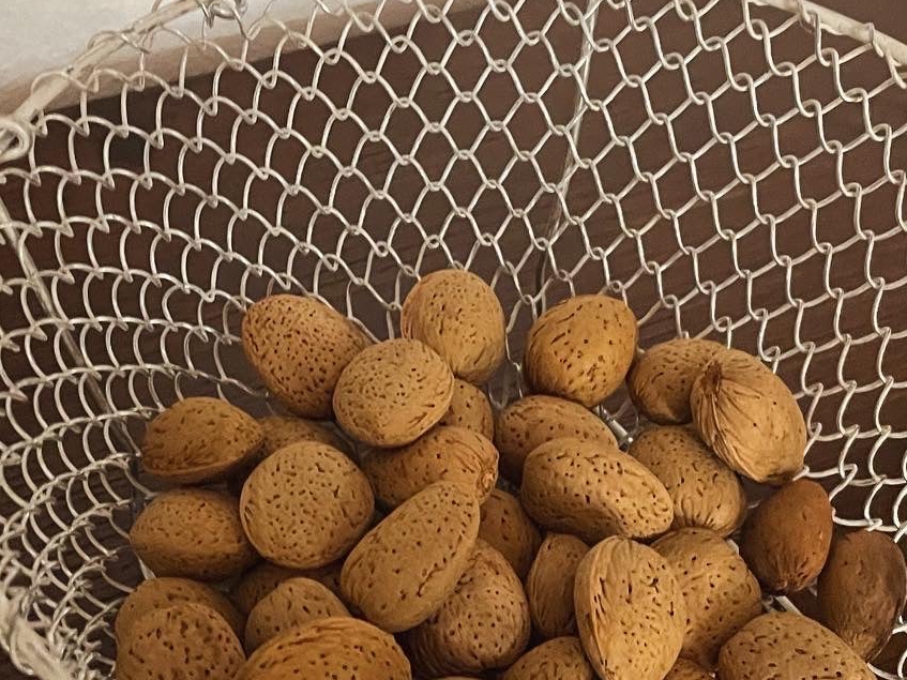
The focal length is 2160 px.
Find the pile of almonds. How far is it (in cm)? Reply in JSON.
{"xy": [511, 592], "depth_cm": 40.1}
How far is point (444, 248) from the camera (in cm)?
50.2
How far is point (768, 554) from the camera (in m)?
0.420
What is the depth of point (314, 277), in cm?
49.8
